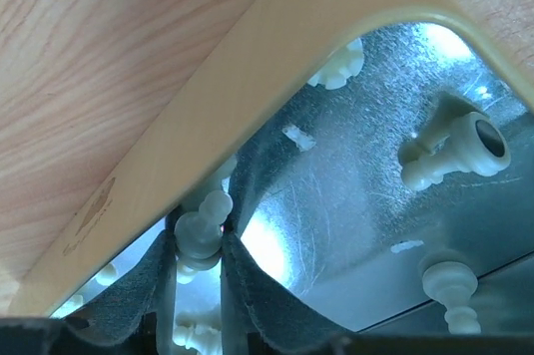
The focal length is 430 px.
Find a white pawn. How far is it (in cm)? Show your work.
Position in the image: (200, 224)
Edge pixels: (191, 256), (210, 192)
Size in the image = sqrt((210 - 191)^2 + (256 - 192)^2) = 67 px
Actual size ≈ 2.1 cm
Distance from the camera = focal length * actual size / size in the image = 430 * 2.1 / 67 = 13.5 cm
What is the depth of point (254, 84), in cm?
8.2
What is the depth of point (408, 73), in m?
0.102
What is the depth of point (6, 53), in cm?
11.5
